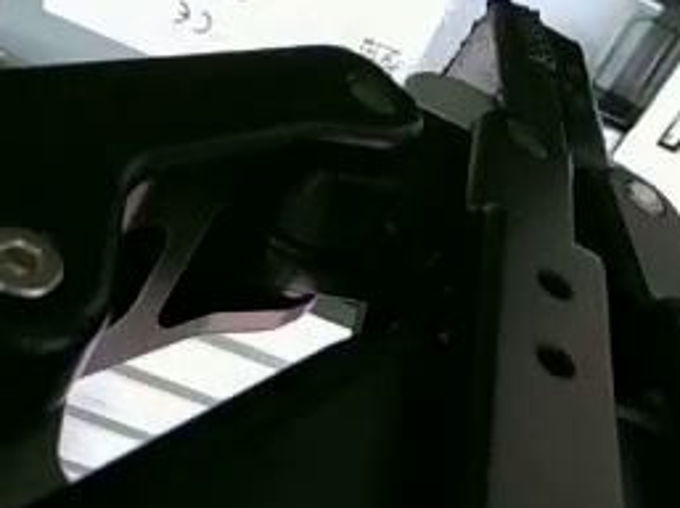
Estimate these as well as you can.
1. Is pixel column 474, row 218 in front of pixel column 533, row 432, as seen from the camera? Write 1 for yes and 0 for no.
0
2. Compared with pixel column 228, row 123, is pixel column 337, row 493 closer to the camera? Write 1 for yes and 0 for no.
1
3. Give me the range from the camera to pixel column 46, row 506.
67 millimeters
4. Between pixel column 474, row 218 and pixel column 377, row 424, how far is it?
28 millimeters
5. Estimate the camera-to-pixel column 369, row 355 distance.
90 millimeters
